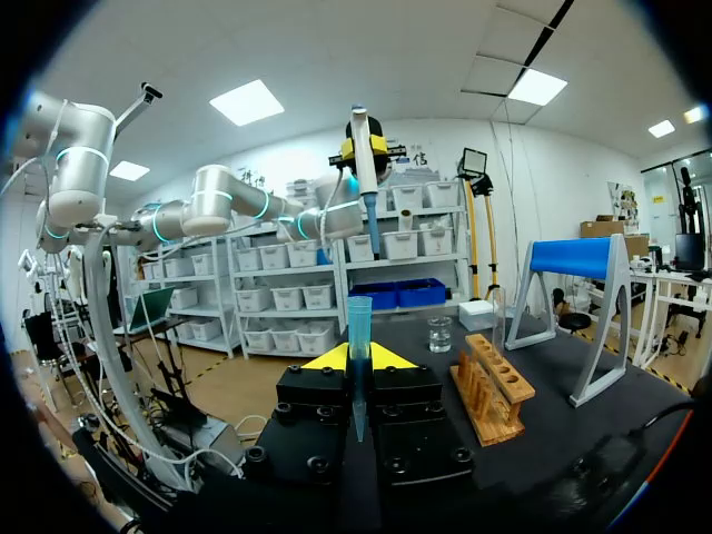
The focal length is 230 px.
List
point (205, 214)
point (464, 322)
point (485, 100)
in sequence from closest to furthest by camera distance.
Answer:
1. point (205, 214)
2. point (464, 322)
3. point (485, 100)

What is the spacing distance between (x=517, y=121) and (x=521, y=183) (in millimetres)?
921

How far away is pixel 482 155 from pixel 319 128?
6.349 feet

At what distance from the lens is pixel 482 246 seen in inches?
93.61

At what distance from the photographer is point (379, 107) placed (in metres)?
2.211

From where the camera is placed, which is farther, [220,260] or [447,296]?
[220,260]

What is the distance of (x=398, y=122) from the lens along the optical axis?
2.477 m

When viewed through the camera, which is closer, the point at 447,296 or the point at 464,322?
the point at 464,322

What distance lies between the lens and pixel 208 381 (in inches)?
65.26

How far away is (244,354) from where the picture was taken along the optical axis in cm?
223.8

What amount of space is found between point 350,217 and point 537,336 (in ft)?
1.951

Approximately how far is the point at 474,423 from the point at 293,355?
2.203 meters

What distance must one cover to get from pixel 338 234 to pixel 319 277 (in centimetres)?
204.1

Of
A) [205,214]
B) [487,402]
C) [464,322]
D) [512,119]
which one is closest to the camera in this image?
[487,402]

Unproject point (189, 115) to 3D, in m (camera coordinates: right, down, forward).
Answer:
(-1.814, -1.543, 1.620)

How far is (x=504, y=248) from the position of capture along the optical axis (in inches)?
92.96

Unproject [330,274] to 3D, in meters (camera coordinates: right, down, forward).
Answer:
(-0.328, 0.146, 2.557)

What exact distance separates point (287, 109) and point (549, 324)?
2732 millimetres

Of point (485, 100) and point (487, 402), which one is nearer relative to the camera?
point (487, 402)

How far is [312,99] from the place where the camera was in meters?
1.952

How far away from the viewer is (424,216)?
86.30 inches

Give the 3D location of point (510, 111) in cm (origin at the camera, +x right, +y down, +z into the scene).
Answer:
(186.3, -186.2, 204.8)

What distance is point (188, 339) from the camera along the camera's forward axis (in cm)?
238.2
